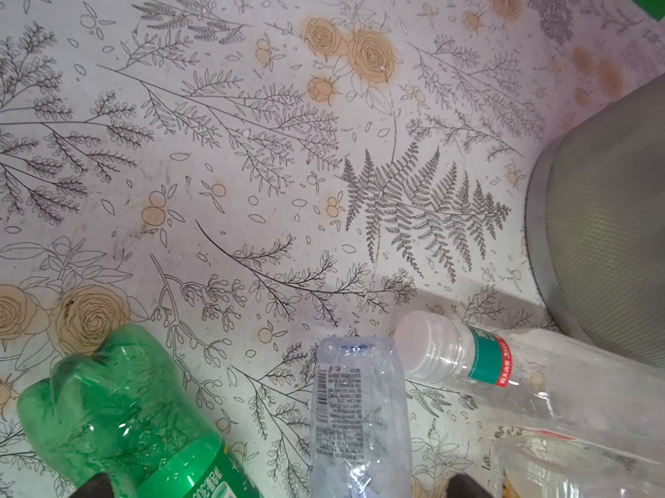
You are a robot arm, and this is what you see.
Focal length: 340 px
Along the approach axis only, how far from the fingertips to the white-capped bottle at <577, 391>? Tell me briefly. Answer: About 9.8 cm along the axis.
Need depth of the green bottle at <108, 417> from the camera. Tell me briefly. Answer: Roughly 13.7 cm.
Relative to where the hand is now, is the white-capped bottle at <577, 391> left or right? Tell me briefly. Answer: Right, judging by the image.
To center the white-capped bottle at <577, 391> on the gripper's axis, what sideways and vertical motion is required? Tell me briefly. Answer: Go 17.8 cm right and 5.5 cm down.
